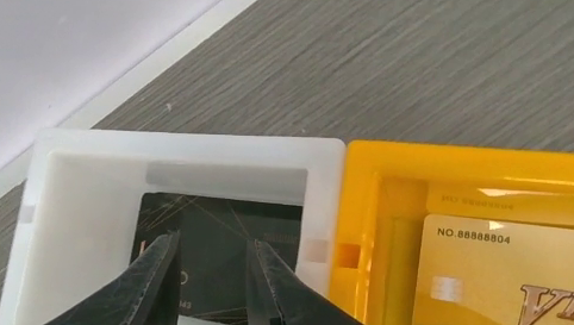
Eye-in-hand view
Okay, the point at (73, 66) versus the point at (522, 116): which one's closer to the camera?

The point at (522, 116)

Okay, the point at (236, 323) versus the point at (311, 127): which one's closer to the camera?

The point at (236, 323)

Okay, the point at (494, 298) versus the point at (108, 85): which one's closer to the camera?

The point at (494, 298)

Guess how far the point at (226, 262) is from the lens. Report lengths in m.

About 0.221 m

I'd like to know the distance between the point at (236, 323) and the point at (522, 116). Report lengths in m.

About 0.147 m

